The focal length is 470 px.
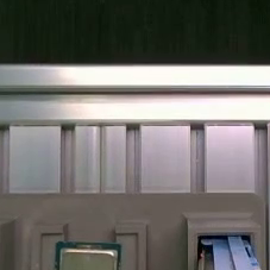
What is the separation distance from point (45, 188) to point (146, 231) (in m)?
0.07

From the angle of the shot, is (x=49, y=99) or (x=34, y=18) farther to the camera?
(x=34, y=18)

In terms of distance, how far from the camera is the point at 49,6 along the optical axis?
44.58 inches

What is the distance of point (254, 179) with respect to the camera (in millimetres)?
285

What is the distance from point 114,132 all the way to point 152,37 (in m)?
0.84

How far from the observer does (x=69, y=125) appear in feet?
0.98

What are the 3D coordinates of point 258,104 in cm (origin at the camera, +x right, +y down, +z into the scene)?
(7.7, -1.9, 28.6)

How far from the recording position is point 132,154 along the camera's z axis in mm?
293

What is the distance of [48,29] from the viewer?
113.1 centimetres

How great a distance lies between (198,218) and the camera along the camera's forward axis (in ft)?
0.89

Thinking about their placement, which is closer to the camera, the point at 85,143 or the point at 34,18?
the point at 85,143

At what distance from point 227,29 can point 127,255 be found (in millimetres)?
898

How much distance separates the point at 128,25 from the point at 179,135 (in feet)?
2.82

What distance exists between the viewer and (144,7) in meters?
1.11

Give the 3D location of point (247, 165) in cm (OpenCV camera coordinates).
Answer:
(7.0, 1.9, 28.5)

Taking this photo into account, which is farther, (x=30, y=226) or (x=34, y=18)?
(x=34, y=18)

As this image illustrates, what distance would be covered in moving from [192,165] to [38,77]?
10.8 cm

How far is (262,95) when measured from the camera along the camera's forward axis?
0.29 metres

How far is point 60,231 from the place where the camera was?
0.28 m

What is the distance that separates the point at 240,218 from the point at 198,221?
1.07 inches

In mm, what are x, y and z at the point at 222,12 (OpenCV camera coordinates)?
(207, -288, 1088)
